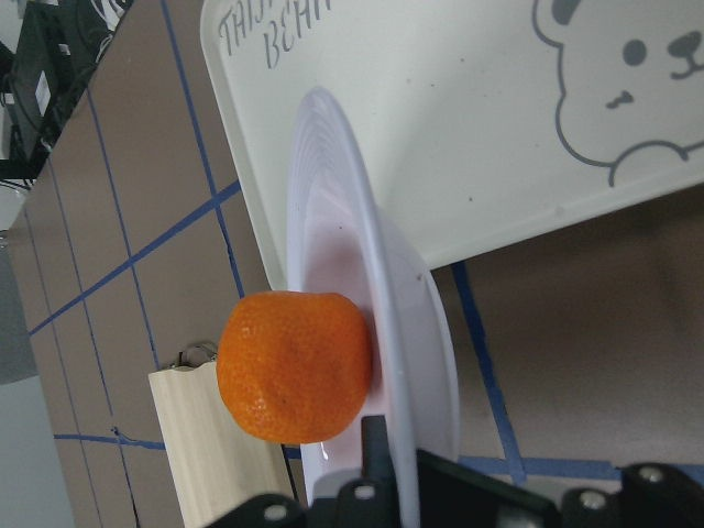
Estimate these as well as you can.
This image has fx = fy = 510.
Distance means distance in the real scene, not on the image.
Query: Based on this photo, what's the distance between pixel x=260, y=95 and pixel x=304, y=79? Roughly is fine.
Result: 5 centimetres
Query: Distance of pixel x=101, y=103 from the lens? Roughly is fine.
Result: 63 centimetres
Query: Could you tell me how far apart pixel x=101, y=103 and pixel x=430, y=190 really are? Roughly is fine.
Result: 51 centimetres
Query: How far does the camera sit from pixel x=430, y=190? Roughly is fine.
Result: 30 centimetres
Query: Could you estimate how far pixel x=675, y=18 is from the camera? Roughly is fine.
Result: 20 centimetres
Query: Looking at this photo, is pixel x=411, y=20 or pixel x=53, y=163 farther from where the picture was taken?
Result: Pixel x=53, y=163
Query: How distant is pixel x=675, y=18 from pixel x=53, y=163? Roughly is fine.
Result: 86 centimetres
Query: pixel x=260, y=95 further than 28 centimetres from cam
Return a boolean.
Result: True
